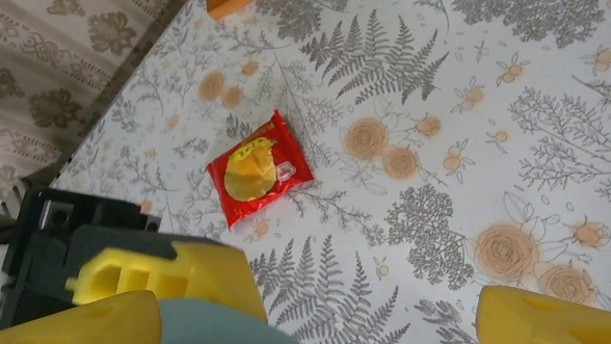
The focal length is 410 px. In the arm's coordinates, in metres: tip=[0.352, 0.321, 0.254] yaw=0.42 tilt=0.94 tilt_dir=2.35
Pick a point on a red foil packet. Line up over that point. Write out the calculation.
Red foil packet: at (259, 177)
Spot straight below the gripper: (462, 321)
Gap right in the picture ≈ -0.166 m
Gap up in the picture ≈ 0.134 m
Picture right, in the arm's axes = (cos(yaw), sin(yaw)) = (cos(0.42), sin(0.42)) = (0.913, 0.408)
Picture up, in the arm's axes = (-sin(yaw), cos(yaw)) = (-0.408, 0.913)
Move = gap right × picture right + gap up × picture up = -0.166 × (0.913, 0.408) + 0.134 × (-0.408, 0.913) = (-0.206, 0.055) m
Target = tip + move = (0.352, 0.321) + (-0.206, 0.055) = (0.146, 0.376) m
Length of the move = √((-0.206)² + 0.055²) = 0.213 m
Lined up before the move (within 0.02 m)? 0.213 ≥ 0.02, so no
